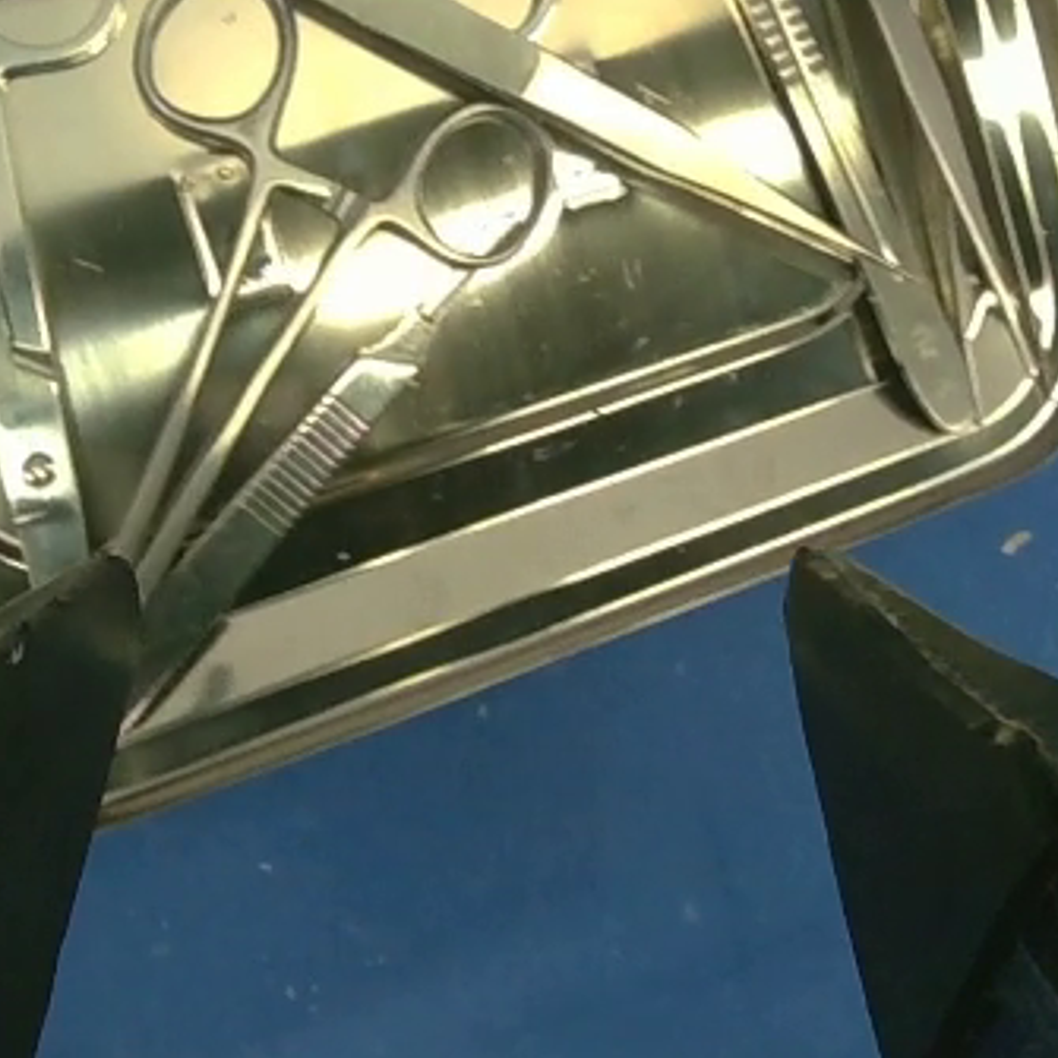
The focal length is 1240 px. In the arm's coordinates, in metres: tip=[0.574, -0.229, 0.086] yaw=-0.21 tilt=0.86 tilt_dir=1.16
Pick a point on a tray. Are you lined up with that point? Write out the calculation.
Tray: pixel (655, 405)
Where the gripper would land, going straight down: (400, 513)
Offset right in the image: about 0.044 m
Offset up in the image: about 0.018 m
Image right, in the arm's axes = (cos(yaw), sin(yaw)) = (cos(-0.21), sin(-0.21)) = (0.978, -0.208)
Image up, in the arm's axes = (-sin(yaw), cos(yaw)) = (0.208, 0.978)
Move = offset right * image right + offset up * image up = 0.044 * (0.978, -0.208) + 0.018 * (0.208, 0.978) = (0.047, 0.008) m
Goal = tip + move = (0.574, -0.229) + (0.047, 0.008) = (0.621, -0.221) m
Length of the move = sqrt(0.047^2 + 0.008^2) = 0.048 m
Lined up (within 0.02 m)? 0.048 >= 0.02, so no
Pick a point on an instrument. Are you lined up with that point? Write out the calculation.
Instrument: pixel (923, 339)
Where the gripper would land, going straight down: (400, 513)
Offset right in the image: about 0.095 m
Offset up in the image: about 0.030 m
Image right, in the arm's axes = (cos(yaw), sin(yaw)) = (cos(-0.21), sin(-0.21)) = (0.978, -0.208)
Image up, in the arm's axes = (-sin(yaw), cos(yaw)) = (0.208, 0.978)
Move = offset right * image right + offset up * image up = 0.095 * (0.978, -0.208) + 0.030 * (0.208, 0.978) = (0.099, 0.010) m
Goal = tip + move = (0.574, -0.229) + (0.099, 0.010) = (0.673, -0.219) m
Length of the move = sqrt(0.099^2 + 0.010^2) = 0.100 m
Lined up (within 0.02 m)? 0.100 >= 0.02, so no
